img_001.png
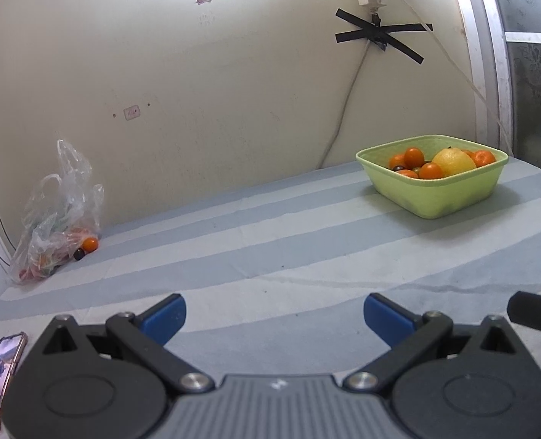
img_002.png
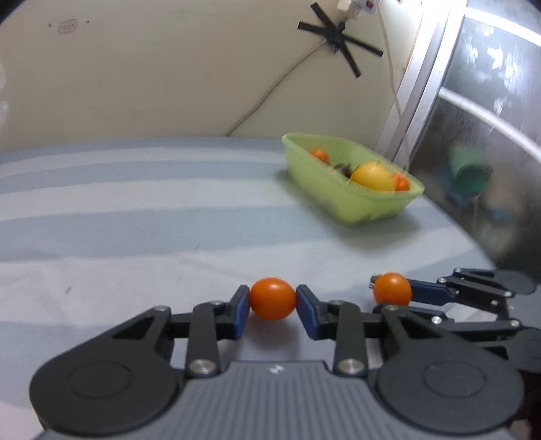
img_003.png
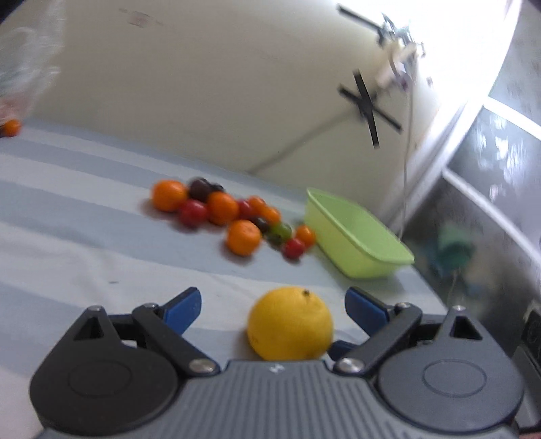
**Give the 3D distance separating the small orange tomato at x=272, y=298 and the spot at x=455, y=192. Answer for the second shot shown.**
62.8cm

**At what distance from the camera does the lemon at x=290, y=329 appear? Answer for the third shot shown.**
13.3cm

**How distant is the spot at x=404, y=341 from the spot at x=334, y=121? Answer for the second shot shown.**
59.1cm

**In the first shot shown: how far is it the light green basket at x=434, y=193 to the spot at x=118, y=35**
61.3cm

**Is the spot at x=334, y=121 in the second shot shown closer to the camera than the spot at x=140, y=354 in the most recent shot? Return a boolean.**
false

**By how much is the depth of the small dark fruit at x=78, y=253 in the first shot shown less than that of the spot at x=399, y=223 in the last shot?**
24.2cm

